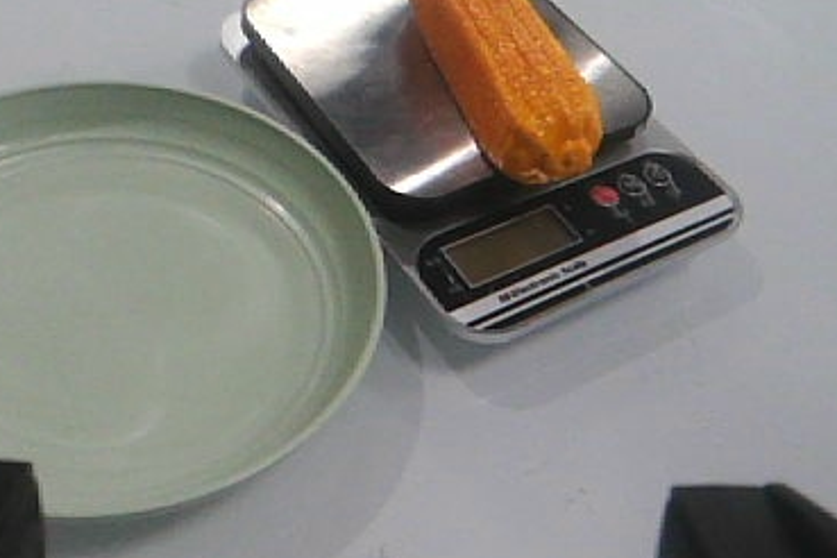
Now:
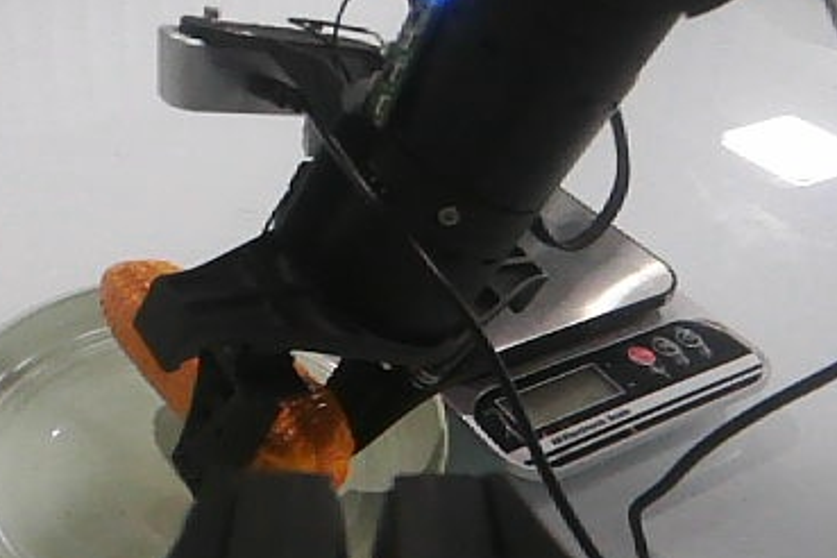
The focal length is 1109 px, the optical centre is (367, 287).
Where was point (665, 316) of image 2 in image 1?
[635, 148]
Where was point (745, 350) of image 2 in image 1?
[717, 190]
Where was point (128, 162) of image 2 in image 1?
out of view
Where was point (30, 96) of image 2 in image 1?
out of view
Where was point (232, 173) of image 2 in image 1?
out of view
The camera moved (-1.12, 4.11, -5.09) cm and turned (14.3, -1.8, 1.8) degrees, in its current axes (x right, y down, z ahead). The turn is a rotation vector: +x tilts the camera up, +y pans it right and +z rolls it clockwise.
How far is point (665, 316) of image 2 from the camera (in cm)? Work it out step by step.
In image 1: (635, 148)
Lens distortion: small
Corrected for the turn = (635, 148) rotated by (-14.3, 1.8, -1.8) degrees = (672, 417)
Parallax in y = 417 - 316 = 101 px
Pixels from centre = 417 - 287 = 130 px
Depth = (focal length * move down - pixels from centre * move ahead) / parallax = (1109 * 4.11 - 130 * (-5.09)) / 101 = (4557.99 - (-661.7)) / 101 = 5219.69 / 101 = 51.7 cm
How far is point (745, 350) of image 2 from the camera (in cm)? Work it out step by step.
In image 1: (717, 190)
Lens distortion: small
Corrected for the turn = (717, 190) rotated by (-14.3, 1.8, -1.8) degrees = (760, 457)
Parallax in y = 457 - 350 = 107 px
Pixels from centre = 457 - 287 = 170 px
Depth = (focal length * move down - pixels from centre * move ahead) / parallax = (1109 * 4.11 - 170 * (-5.09)) / 107 = (4557.99 - (-865.3)) / 107 = 5423.29 / 107 = 50.7 cm
